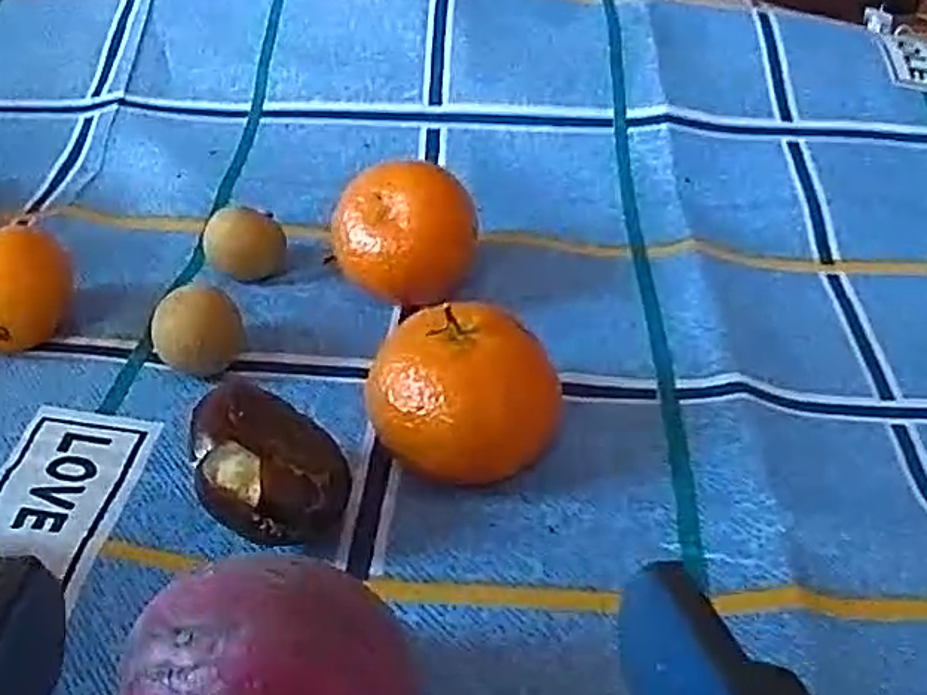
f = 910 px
Is the 3 inches opening of the gripper too small for the orange near x=462, y=385? (Y/N)

N

If the orange near x=462, y=385 stays put, which way does the reddish-purple round fruit near x=265, y=673 go to reach it, right or left?

Right

Using the reddish-purple round fruit near x=265, y=673 as the origin, is the orange near x=462, y=385 up or down along the image's vertical axis?

Up

Thinking about the orange near x=462, y=385, would the reddish-purple round fruit near x=265, y=673 need to go farther away from the camera or closer to the camera to end up in the same spot?

Farther

